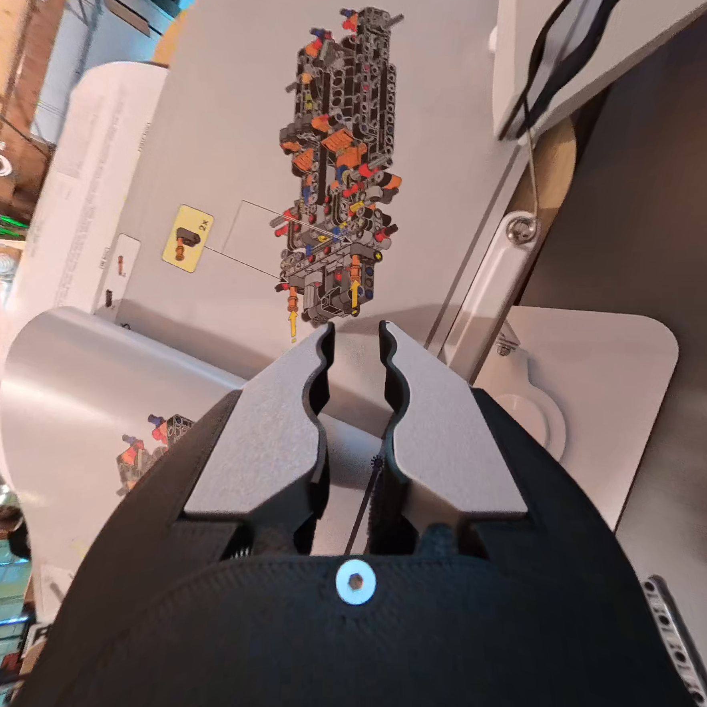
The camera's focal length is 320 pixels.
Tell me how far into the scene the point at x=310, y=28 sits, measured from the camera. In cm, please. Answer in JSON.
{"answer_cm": 16.3}
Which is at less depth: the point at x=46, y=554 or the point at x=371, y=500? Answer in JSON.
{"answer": "point at x=371, y=500"}
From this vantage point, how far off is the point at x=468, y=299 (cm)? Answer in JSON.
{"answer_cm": 13.7}
